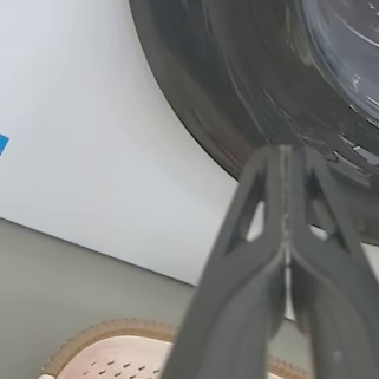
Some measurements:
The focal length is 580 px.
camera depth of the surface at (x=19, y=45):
40 cm
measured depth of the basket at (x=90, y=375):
47 cm
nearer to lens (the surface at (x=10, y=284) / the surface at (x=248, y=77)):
the surface at (x=248, y=77)
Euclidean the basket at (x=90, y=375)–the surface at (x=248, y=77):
26 cm
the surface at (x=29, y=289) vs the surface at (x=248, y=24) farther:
the surface at (x=29, y=289)
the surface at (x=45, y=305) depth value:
57 cm
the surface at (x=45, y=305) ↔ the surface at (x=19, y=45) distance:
26 cm
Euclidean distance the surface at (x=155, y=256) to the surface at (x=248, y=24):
31 cm
